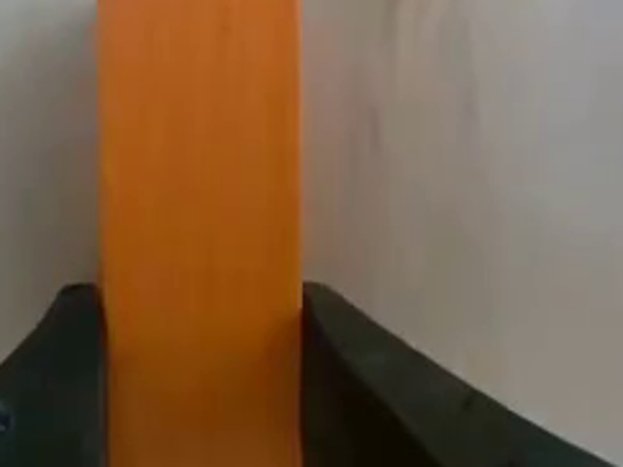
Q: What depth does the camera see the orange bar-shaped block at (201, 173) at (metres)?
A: 0.087 meters
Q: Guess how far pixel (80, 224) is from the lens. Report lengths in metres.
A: 0.095 meters
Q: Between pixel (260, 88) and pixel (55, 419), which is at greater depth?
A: pixel (260, 88)
